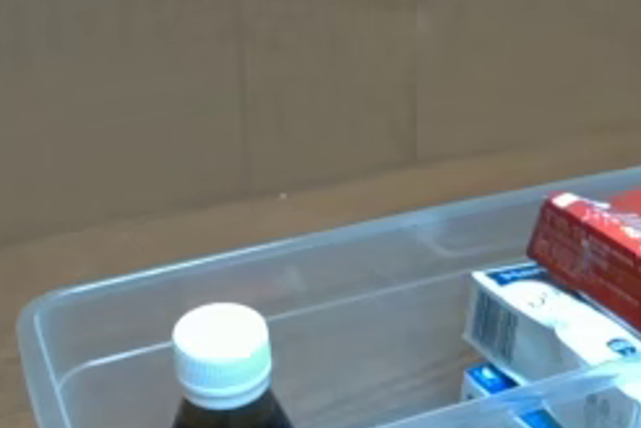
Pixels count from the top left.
Can you tell me which is farther away, the white cap at pixel 225,361 or the container at pixel 358,288?
Answer:
container
Does the white cap at pixel 225,361 fit in 59mm of space side to side?
Answer:
yes
